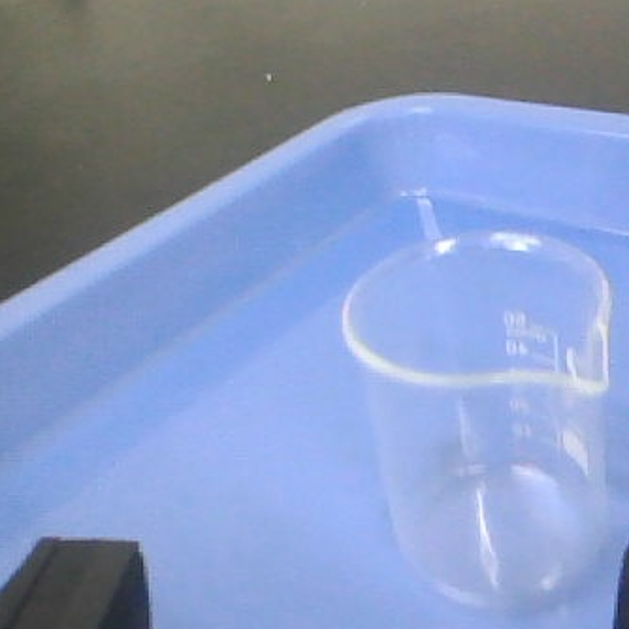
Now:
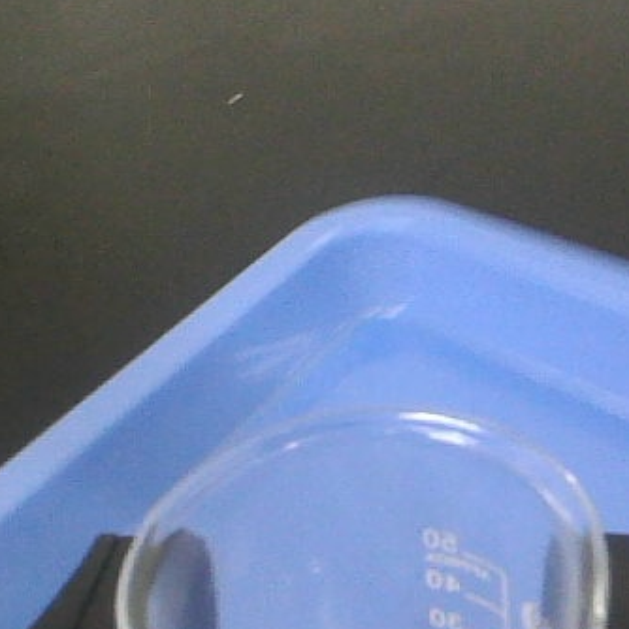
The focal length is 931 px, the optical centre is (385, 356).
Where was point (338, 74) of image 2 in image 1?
[360, 57]
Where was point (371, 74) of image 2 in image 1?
[390, 55]
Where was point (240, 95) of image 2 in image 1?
[272, 74]
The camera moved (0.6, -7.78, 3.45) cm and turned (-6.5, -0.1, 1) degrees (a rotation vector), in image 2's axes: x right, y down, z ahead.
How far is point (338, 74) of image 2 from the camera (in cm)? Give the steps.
Same point in image 1: (360, 57)
Lens distortion: small
Without the rotation = (360, 57) rotated by (6.5, 0.1, -1) degrees = (354, -64)
Shift in y = -64 - 74 = -138 px
Pixels from centre = -64 - 356 = -420 px
Depth = (focal length * move down - pixels from centre * move ahead) / shift = (931 * (-7.78) - (-420) * 3.45) / (-138) = (-7243.18 - (-1449)) / (-138) = -5794.18 / (-138) = 42.0 cm
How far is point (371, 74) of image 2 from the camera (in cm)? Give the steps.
Same point in image 1: (390, 55)
Lens distortion: small
Without the rotation = (390, 55) rotated by (6.5, 0.1, -1) degrees = (385, -67)
Shift in y = -67 - 74 = -141 px
Pixels from centre = -67 - 356 = -423 px
Depth = (focal length * move down - pixels from centre * move ahead) / shift = (931 * (-7.78) - (-423) * 3.45) / (-141) = (-7243.18 - (-1459.35)) / (-141) = -5783.83 / (-141) = 41.0 cm
